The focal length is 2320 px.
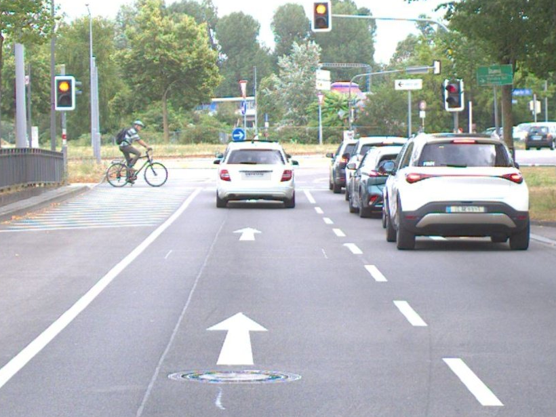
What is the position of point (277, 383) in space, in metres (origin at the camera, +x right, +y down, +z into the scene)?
(0.00, 1.09, 14.63)

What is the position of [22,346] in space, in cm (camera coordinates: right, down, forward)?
(-190, 101, 1726)

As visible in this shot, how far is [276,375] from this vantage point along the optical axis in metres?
15.1

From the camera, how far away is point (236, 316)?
2027cm

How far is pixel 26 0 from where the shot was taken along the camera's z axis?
5168 cm

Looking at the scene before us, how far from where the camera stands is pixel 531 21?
51.1 meters

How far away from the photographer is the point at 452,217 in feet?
104

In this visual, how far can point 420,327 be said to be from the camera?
63.7 ft

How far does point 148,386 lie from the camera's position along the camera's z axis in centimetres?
1444

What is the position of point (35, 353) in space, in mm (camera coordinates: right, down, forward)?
(-1737, 1034, 16664)

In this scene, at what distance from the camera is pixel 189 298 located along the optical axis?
73.2ft

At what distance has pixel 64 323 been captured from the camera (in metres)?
19.4
